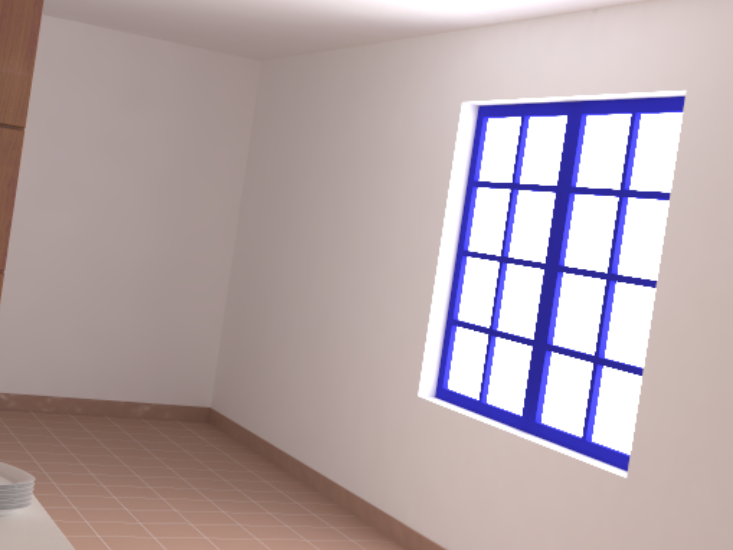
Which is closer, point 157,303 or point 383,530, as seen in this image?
point 383,530

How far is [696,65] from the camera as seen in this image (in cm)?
452

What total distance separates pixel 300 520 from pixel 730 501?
2759mm

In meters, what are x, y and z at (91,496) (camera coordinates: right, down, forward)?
(-1.32, 1.06, 6.29)

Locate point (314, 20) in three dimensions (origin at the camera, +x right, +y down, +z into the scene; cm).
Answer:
(-27, -132, 667)

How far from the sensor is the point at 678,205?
4.52 meters

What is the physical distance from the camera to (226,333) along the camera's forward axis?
878 centimetres

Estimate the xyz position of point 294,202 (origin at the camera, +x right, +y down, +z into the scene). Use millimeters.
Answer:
(-439, -449, 7944)

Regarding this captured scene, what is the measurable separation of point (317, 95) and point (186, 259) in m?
1.63

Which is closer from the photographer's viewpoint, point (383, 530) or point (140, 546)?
point (140, 546)

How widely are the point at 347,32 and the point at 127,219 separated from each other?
2.41m

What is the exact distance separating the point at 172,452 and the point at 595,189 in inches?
138

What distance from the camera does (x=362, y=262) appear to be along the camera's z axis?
273 inches

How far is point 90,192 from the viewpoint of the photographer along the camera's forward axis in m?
8.44

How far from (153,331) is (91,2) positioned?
2.35 m

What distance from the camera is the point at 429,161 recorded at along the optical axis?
6346 millimetres

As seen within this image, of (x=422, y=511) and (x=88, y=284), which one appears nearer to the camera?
(x=422, y=511)

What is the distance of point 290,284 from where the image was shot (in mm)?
7845

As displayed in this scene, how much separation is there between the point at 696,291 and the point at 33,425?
4.80 m

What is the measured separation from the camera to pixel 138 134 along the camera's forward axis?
8.53m

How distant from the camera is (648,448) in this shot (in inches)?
178

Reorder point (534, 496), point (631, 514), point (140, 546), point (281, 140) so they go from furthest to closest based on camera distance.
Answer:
point (281, 140)
point (140, 546)
point (534, 496)
point (631, 514)

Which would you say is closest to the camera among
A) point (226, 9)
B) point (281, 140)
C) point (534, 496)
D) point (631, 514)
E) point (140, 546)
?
point (631, 514)
